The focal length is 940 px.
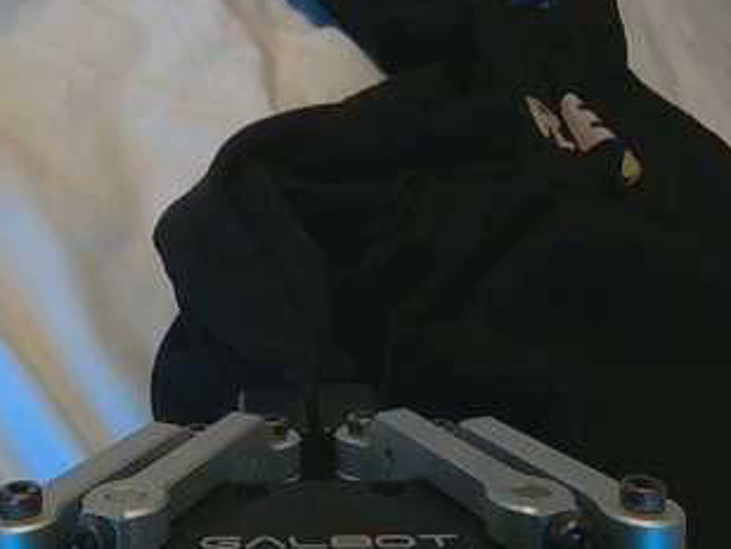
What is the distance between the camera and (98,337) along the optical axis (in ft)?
0.976

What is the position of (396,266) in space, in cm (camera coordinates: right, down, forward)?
(1.2, -0.4, 38.8)

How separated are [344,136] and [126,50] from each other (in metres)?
0.106

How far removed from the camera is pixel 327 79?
0.486m

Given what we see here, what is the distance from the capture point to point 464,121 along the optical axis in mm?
475

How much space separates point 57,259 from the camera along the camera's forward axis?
30.7cm

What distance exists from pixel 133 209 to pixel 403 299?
115 millimetres

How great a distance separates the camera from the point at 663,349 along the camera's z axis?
485mm

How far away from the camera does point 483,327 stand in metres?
0.409

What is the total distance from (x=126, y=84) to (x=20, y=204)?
10.0 centimetres

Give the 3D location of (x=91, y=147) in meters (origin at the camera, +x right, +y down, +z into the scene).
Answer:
(-0.107, -0.050, 0.354)

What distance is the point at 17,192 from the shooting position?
31.5 centimetres

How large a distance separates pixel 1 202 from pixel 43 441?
9.1 cm

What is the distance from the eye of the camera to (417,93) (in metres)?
0.489

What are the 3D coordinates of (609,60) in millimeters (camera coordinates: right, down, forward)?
(178, -159, 703)

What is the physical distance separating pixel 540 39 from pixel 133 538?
584mm

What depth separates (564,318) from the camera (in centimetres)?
44.3
